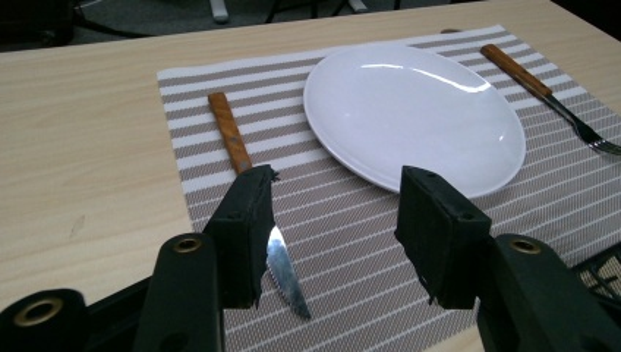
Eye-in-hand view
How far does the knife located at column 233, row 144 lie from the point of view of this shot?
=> The camera is 25.2 cm from the knife located at column 233, row 144.
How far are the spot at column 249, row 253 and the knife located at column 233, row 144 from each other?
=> The distance is about 18.7 cm.
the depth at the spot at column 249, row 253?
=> About 7.6 cm.
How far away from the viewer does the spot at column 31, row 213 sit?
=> About 21.1 cm.
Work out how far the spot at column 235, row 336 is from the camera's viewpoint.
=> Somewhere near 18.0 cm.
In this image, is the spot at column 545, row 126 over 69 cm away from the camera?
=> no
